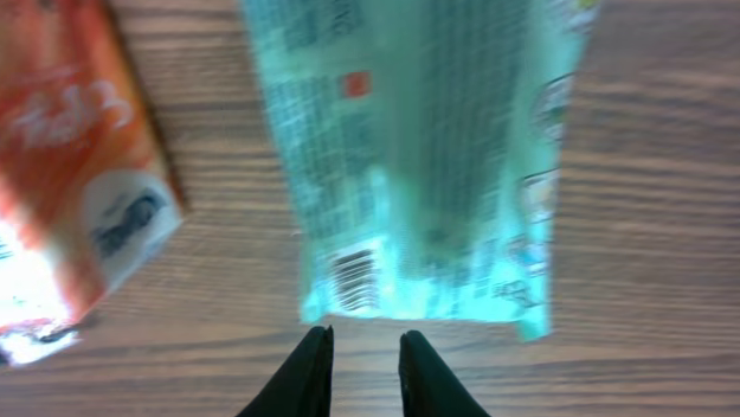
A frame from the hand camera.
Quick check: how far is point (284, 199) from the barcode at (355, 275), in inches?
Answer:
1.4 inches
Find the distance between point (270, 232) and the camera. I need it in inches.
Answer:
5.1 inches
Along the viewing direction, how far away is the small orange box at (77, 174), in inches?
Answer:
3.5 inches
